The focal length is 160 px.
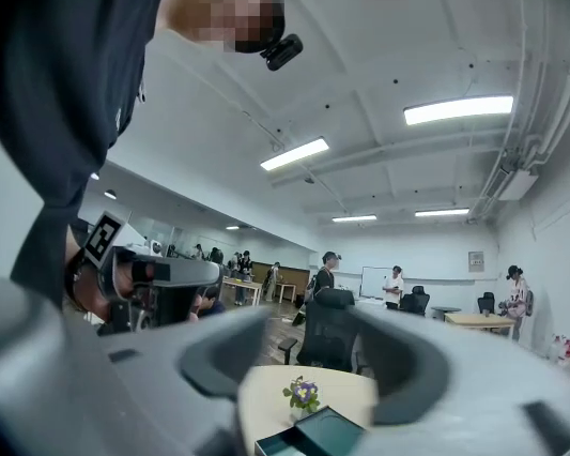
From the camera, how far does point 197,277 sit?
6.91 inches

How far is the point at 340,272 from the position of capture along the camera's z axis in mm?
5168

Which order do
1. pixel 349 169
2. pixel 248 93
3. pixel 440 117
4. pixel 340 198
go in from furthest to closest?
pixel 340 198 → pixel 349 169 → pixel 248 93 → pixel 440 117

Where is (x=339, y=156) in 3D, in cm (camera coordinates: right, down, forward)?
(114.4, -154.0, 316.2)

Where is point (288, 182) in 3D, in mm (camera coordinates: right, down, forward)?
(72, -1200, 4170)

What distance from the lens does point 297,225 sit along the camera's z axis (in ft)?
17.366

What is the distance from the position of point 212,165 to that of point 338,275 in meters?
4.886

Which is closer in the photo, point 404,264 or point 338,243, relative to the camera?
point 404,264

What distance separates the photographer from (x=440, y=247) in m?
3.363

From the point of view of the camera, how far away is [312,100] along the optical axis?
7.124 feet

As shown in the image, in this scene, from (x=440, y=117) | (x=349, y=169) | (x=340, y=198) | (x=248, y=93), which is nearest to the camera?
(x=440, y=117)

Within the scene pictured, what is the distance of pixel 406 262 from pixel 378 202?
202.1 cm

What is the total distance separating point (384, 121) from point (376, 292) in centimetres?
443.1

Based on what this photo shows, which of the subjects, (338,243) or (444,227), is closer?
(444,227)

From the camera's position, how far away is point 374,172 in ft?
10.586

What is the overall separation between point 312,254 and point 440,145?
5060 mm

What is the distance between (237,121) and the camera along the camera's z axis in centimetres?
287.4

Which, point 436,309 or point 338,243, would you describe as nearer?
point 436,309

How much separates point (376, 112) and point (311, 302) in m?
2.884

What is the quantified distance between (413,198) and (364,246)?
7.305ft

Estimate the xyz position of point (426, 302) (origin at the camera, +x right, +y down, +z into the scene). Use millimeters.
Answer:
(3037, 1661, 2552)

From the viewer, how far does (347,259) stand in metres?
5.178

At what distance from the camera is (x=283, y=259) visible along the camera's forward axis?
6582 mm
